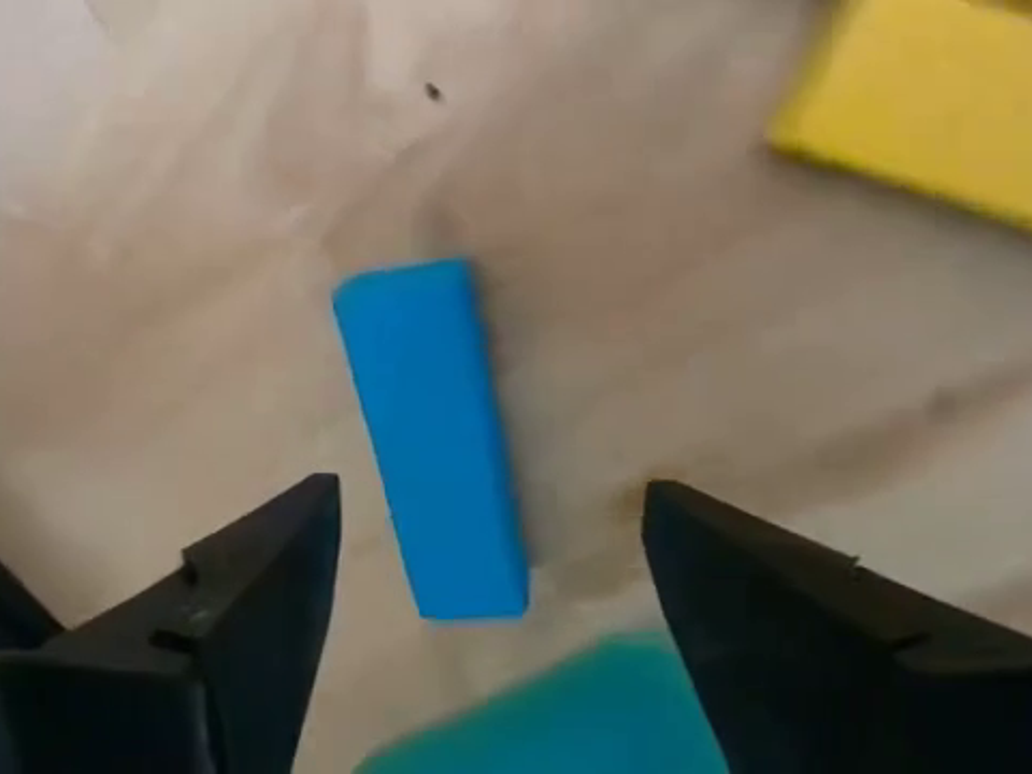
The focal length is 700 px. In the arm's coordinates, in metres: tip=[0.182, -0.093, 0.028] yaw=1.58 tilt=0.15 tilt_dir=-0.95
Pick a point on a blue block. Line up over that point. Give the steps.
Blue block: pixel (407, 312)
Where the gripper would land: (495, 434)
Gap right in the image ≈ -0.017 m
Gap up in the image ≈ 0.024 m
Image right, in the arm's axes = (cos(yaw), sin(yaw)) = (cos(1.58), sin(1.58)) = (-0.009, 1.000)
Image up, in the arm's axes = (-sin(yaw), cos(yaw)) = (-1.000, -0.009)
Move = gap right · image right + gap up · image up = -0.017 · (-0.009, 1.000) + 0.024 · (-1.000, -0.009) = (-0.024, -0.017) m
New position = tip + move = (0.182, -0.093) + (-0.024, -0.017) = (0.158, -0.110) m
Distance to move = √((-0.024)² + (-0.017)²) = 0.029 m
Lined up before moving (within 0.02 m)? 0.029 ≥ 0.02, so no
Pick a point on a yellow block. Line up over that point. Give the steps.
Yellow block: pixel (951, 97)
Where the gripper would land: (495, 434)
Gap right in the image ≈ 0.064 m
Gap up in the image ≈ 0.060 m
Image right, in the arm's axes = (cos(yaw), sin(yaw)) = (cos(1.58), sin(1.58)) = (-0.009, 1.000)
Image up, in the arm's axes = (-sin(yaw), cos(yaw)) = (-1.000, -0.009)
Move = gap right · image right + gap up · image up = 0.064 · (-0.009, 1.000) + 0.060 · (-1.000, -0.009) = (-0.061, 0.063) m
New position = tip + move = (0.182, -0.093) + (-0.061, 0.063) = (0.121, -0.030) m
Distance to move = √((-0.061)² + 0.063²) = 0.088 m
Lined up before moving (within 0.02 m)? 0.088 ≥ 0.02, so no
